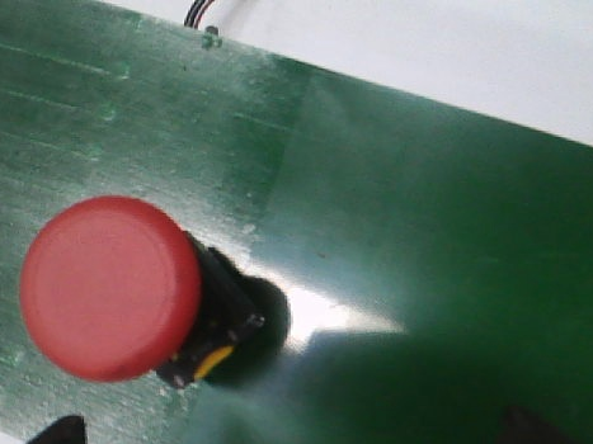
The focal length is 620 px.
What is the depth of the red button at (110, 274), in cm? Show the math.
Physical size ≈ 3.9 cm
Edge pixels: (110, 195), (110, 379)
Apparent size = 379 − 195 = 184 px
Depth = focal length × physical size / apparent size = 620 × 3.9 / 184 = 13.1 cm
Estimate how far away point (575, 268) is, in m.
0.186
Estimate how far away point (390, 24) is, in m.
0.274
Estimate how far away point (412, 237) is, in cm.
19.3
